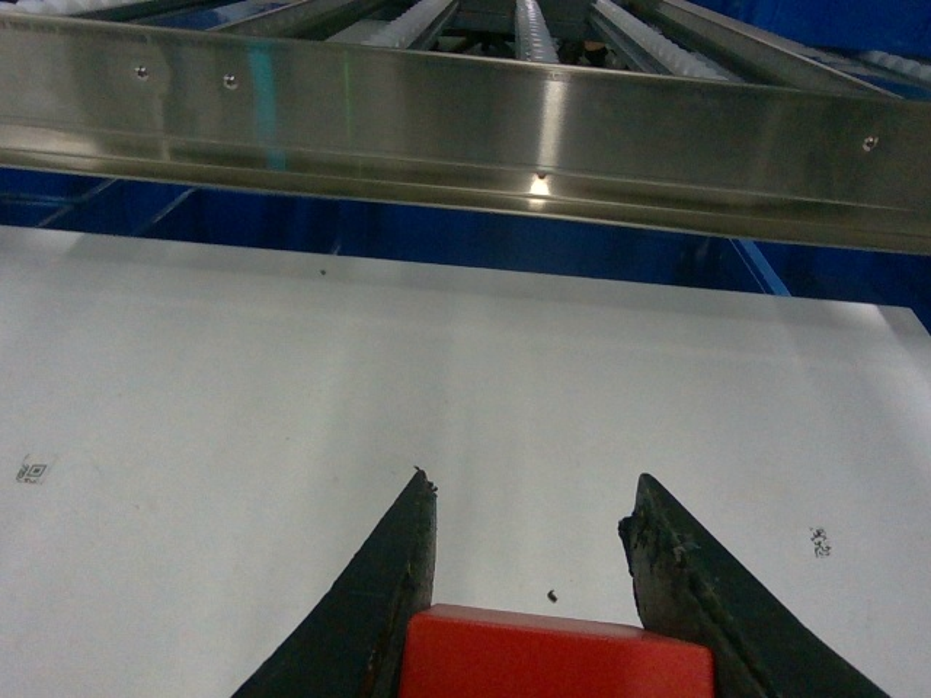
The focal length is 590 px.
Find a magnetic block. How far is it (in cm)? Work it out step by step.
Position in the image: (557, 656)
Edges: (405, 651), (710, 651)
Size in pixels = 710 - 405 = 305 px
Actual size ≈ 3.5 cm
Depth = focal length × actual size / size in pixels = 590 × 3.5 / 305 = 6.8 cm
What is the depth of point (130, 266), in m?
0.475
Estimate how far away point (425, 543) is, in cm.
8.1
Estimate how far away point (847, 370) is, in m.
0.448
